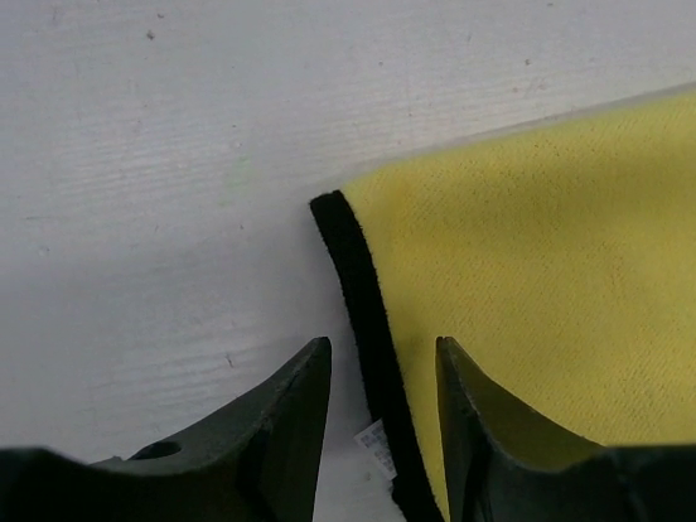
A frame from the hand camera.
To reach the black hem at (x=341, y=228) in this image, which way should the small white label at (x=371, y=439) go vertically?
up
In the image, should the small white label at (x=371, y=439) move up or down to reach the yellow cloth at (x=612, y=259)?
up
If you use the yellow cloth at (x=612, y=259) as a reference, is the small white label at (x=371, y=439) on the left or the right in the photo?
left
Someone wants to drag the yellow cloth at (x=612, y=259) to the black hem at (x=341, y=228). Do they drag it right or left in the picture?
left
